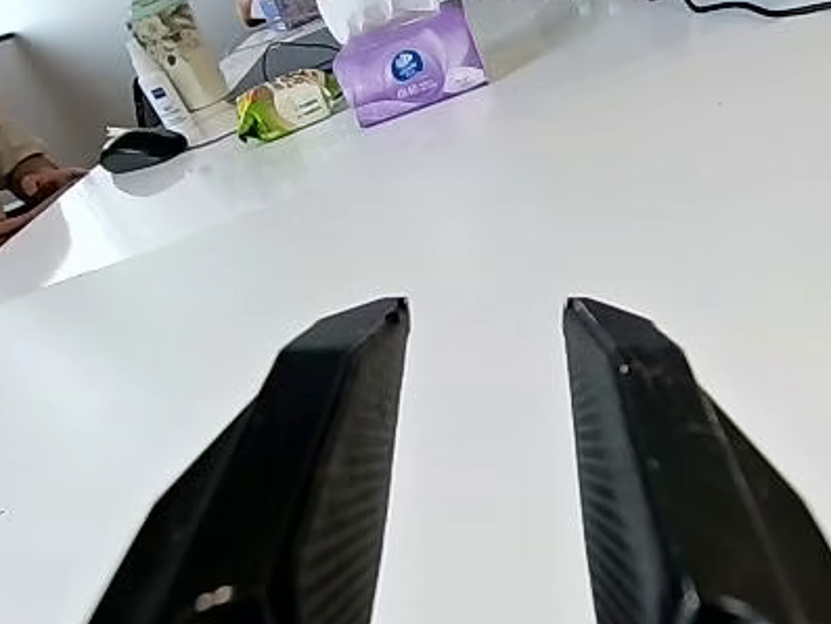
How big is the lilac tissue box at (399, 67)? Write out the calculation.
Physical size ≈ 13.1 cm
Endpoints: (341, 89), (472, 40)
Apparent size = √((472 - 341)² + (89 - 40)²) = 140 px
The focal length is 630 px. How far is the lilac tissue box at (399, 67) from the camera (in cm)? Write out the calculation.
Depth = focal length × physical size / apparent size = 630 × 13.1 / 140 = 59.0 cm
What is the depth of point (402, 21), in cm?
58.1
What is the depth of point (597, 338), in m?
0.079
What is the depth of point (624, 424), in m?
0.065
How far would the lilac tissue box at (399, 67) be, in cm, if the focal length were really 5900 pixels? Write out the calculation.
Depth = focal length × physical size / apparent size = 5900 × 13.1 / 140 = 552.1 cm
